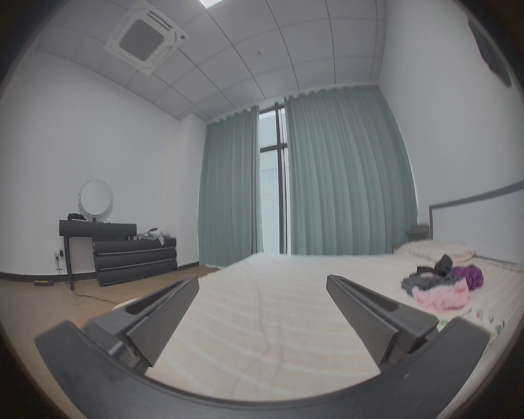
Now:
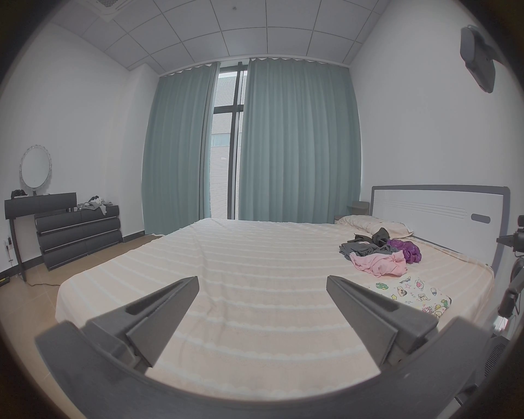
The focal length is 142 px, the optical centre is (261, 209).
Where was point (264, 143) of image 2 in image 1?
[312, 176]
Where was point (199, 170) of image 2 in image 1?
[251, 207]
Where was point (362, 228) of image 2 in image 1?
[423, 256]
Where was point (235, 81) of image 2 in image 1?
[275, 121]
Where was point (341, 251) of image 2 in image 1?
[402, 287]
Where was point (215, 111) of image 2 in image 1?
[261, 150]
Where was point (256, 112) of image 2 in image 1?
[300, 147]
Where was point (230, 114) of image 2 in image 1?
[275, 151]
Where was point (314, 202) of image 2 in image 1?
[370, 232]
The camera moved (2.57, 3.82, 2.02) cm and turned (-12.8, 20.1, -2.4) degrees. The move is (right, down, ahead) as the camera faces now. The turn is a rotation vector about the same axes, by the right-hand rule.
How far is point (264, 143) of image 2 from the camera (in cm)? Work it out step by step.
Match in image 1: (312, 176)
Lens distortion: small
Without the rotation = (312, 176) rotated by (12.8, -20.1, 2.4) degrees = (264, 144)
Shift in y = 144 − 143 = 1 px, too small to triangulate
Depth by eye ≈ 172.2 cm
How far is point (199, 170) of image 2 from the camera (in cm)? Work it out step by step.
Match in image 1: (251, 207)
Lens distortion: small
Without the rotation = (251, 207) rotated by (12.8, -20.1, 2.4) degrees = (197, 171)
Shift in x = 197 − 199 = -2 px, too small to triangulate
Depth by eye ≈ 179.4 cm
